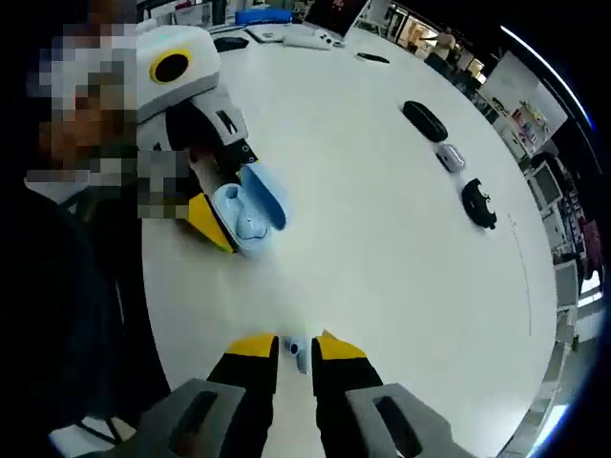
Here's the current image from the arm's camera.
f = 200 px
Input: camera to the point at (316,194) distance pls
I need it in centimetres.
Output: 17.2 cm.
Input: If you measured from the camera, would the point at (345,224) or the point at (228,341) be closer?
Output: The point at (228,341).
Input: Tell me the distance from the camera to the point at (284,125). I need it in centimetres.
Output: 19.8 cm.
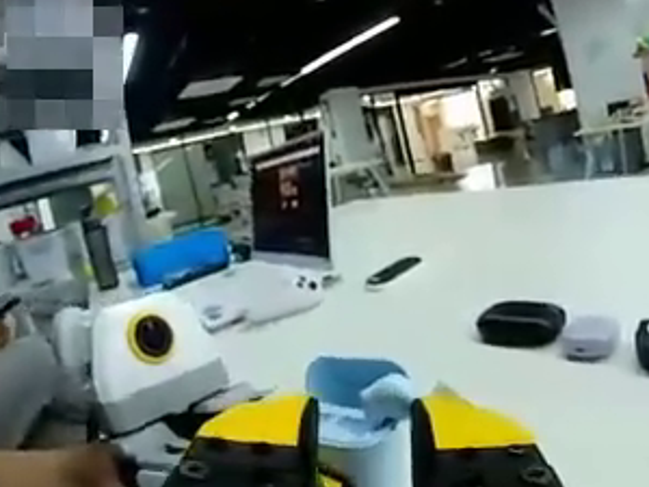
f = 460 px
Input: camera to the point at (626,200) distance pls
I need it in centimetres.
Output: 75.3 cm.
Input: If you measured from the camera, would the point at (498,453) or the point at (515,284) be closer?
Output: The point at (498,453).
Input: Tell me the distance from the camera to the point at (48,249). I need it in centimetres.
Output: 192.7 cm.
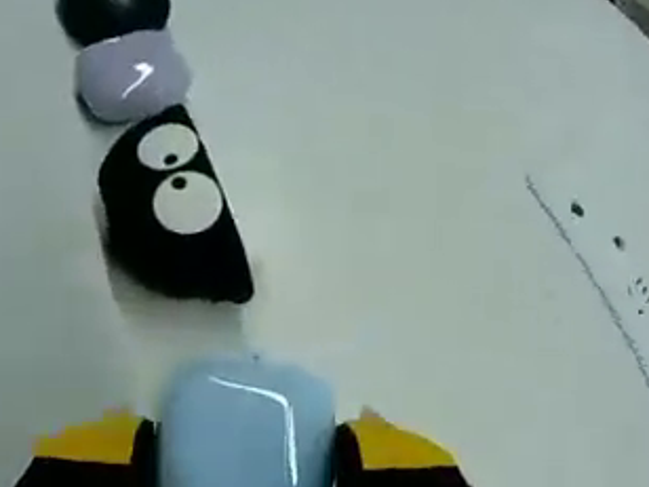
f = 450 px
Input: camera to the point at (553,477) distance pls
I need it in centimetres.
Output: 14.0 cm.
Input: If you measured from the camera, would the point at (532,20) or the point at (51,60) be closer?
Output: The point at (51,60).
Input: Tell me the distance from the camera to the point at (32,270). I need it in centimetres.
Output: 13.2 cm.
